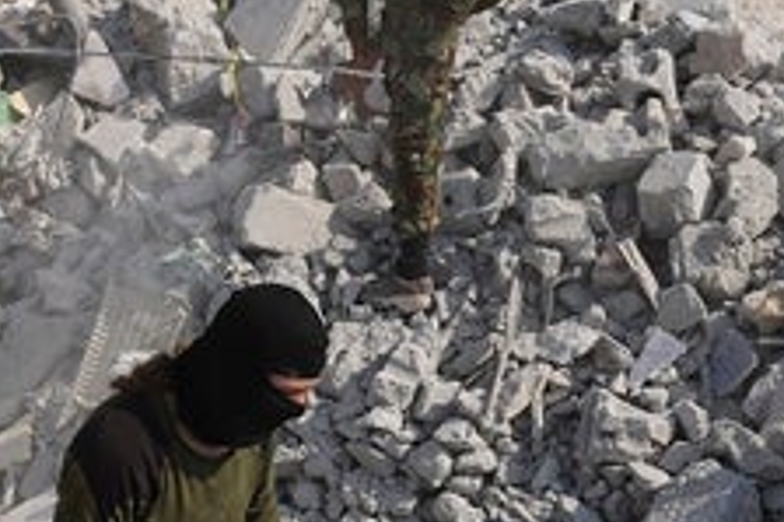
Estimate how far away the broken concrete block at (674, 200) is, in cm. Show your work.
Edge pixels: (665, 151), (665, 239)
Real span ~ 28.3 cm
Span in the image = 239 - 151 = 88 px
Focal length ~ 1800 px
Depth = focal length * real span / span in the image = 1800 * 28.3 / 88 = 578.9 cm
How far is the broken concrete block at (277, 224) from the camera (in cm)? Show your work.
Edge pixels: (235, 219), (331, 219)
Real span ~ 33.2 cm
Span in the image = 331 - 235 = 96 px
Depth = focal length * real span / span in the image = 1800 * 33.2 / 96 = 622.5 cm
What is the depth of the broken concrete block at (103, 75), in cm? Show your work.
Edge pixels: (95, 32), (95, 107)
Real span ~ 29.3 cm
Span in the image = 107 - 32 = 75 px
Depth = focal length * real span / span in the image = 1800 * 29.3 / 75 = 703.2 cm
